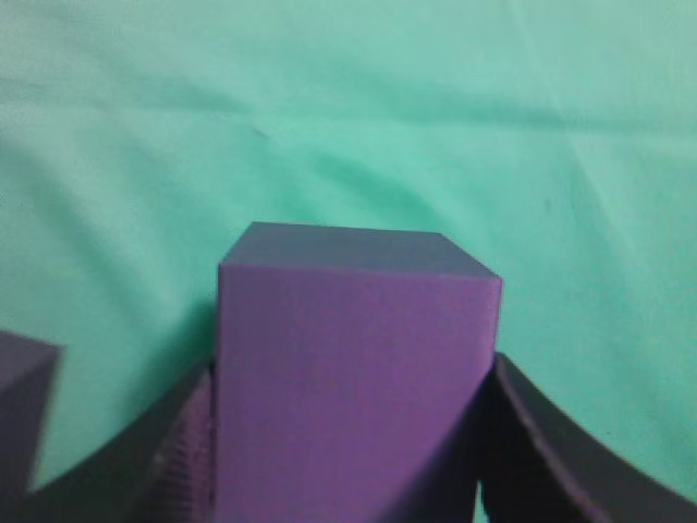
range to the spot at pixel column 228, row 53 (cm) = 19
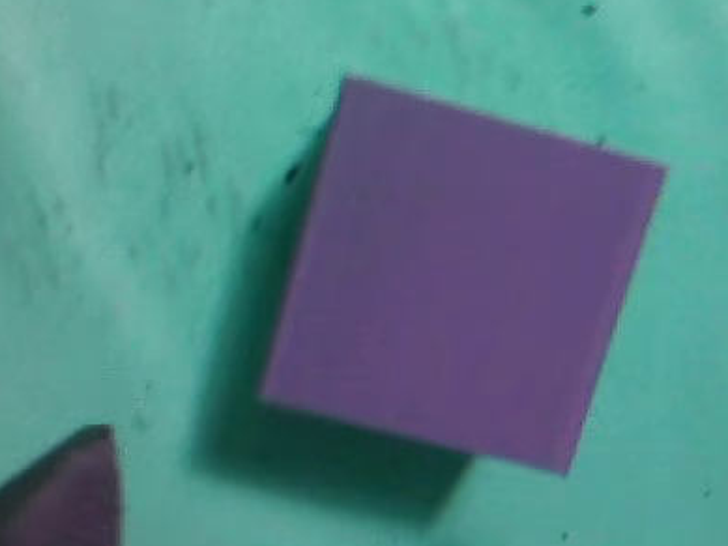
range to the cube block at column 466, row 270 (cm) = 15
